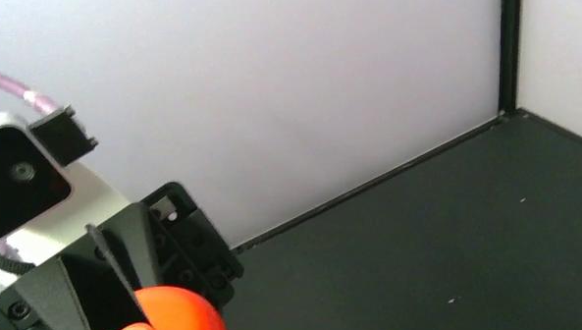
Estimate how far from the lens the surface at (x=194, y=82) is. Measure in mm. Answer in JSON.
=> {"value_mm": 649}
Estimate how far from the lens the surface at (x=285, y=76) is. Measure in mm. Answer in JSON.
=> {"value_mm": 693}
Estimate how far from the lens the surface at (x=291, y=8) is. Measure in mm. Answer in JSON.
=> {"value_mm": 642}
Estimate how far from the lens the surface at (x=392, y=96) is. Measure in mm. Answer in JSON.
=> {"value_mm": 786}
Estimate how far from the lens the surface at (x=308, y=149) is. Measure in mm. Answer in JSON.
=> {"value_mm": 780}
